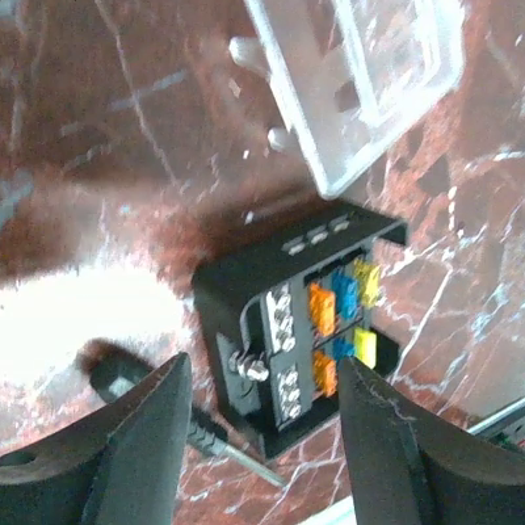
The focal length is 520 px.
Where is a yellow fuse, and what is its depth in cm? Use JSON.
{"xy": [368, 273], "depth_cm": 21.3}
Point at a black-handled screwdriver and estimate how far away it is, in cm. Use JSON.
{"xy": [117, 372], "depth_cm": 17.4}
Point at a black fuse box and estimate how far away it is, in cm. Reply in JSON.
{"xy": [284, 303], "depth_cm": 18.9}
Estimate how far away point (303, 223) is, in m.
0.213
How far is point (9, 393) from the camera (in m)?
0.166
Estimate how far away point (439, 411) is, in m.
0.396
